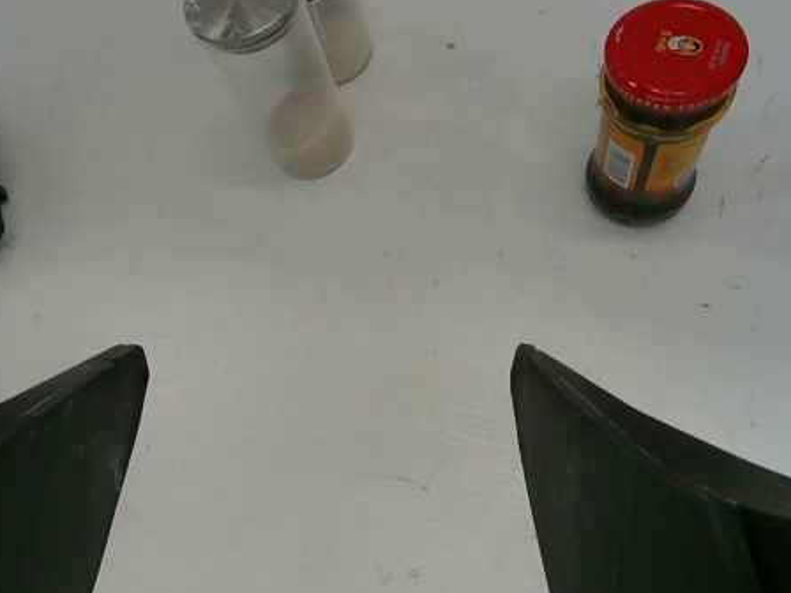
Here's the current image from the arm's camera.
**Quick one: is the red-capped condiment bottle leftward of the tool tip? Write 1 for yes and 0 for no.**
0

**depth from camera for the red-capped condiment bottle
[inches] No need to be exact.**
13 in

**How far left/right must the TCP travel to sit in line with the silver-lidded jar @ column 246, row 9, in inches? No need to be exact.**
Left: 2 in

**In the direction the fingers point, how far is the silver-lidded jar @ column 246, row 9 ahead of the jaws, in inches? No need to be exact.**
11 in

